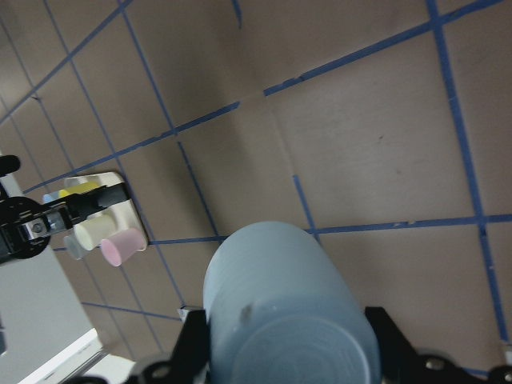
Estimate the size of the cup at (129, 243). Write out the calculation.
True size ≈ 11.0 cm
Edge pixels: (104, 256), (144, 236)
Size in pixels = √((144 − 104)² + (256 − 236)²) = 45 px
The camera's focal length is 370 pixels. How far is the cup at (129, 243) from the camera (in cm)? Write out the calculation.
Distance from the camera = focal length × true size ÷ size in pixels = 370 × 11.0 ÷ 45 = 90.4 cm
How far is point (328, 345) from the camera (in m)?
0.13
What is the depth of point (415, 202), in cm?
51.0
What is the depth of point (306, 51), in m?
0.51
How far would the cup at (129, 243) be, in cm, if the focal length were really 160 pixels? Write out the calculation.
Distance from the camera = focal length × true size ÷ size in pixels = 160 × 11.0 ÷ 45 = 39.1 cm
